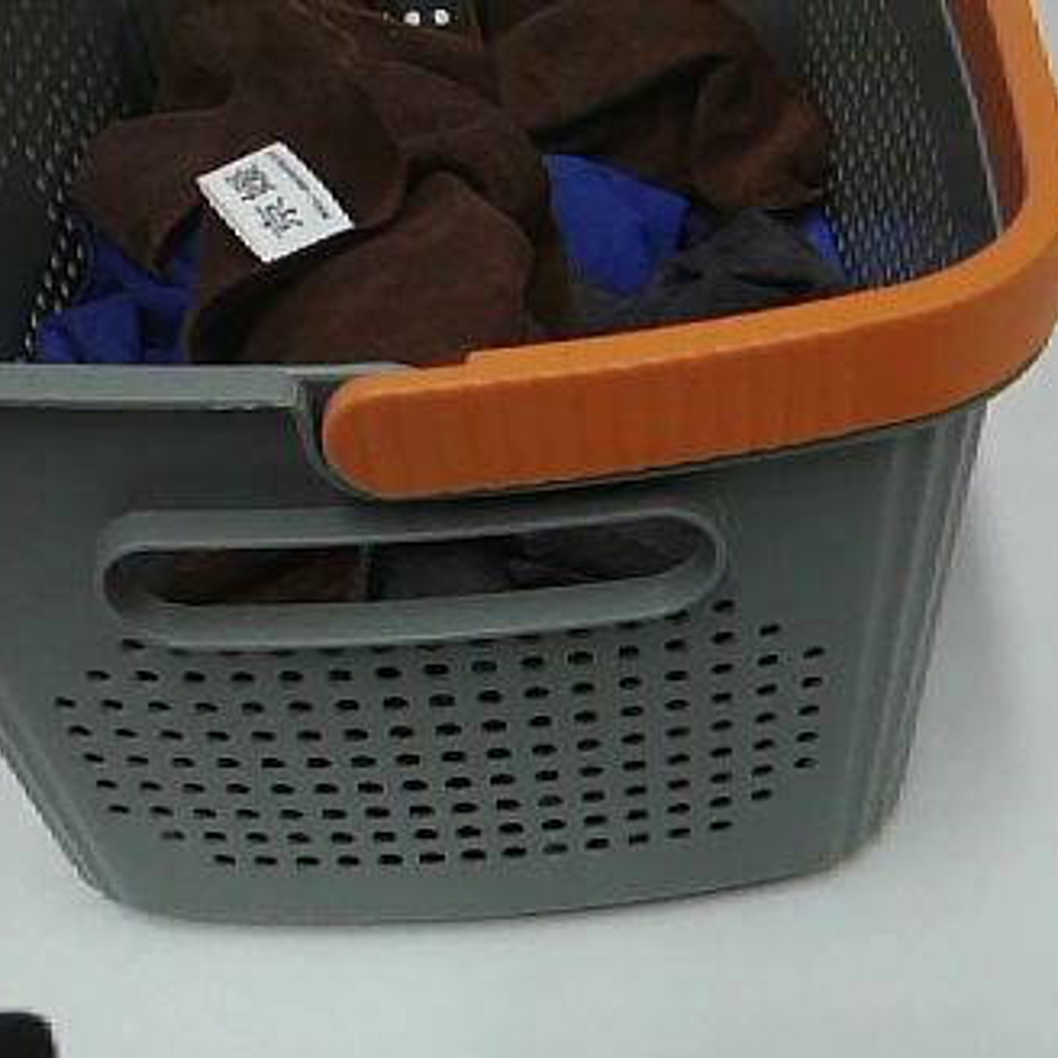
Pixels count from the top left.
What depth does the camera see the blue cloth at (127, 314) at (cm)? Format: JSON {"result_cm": 46.8}
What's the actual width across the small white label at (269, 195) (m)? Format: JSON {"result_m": 0.027}
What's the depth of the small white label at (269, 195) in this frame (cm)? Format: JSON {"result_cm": 41.4}
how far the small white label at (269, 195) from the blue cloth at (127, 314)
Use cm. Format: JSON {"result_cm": 7.8}
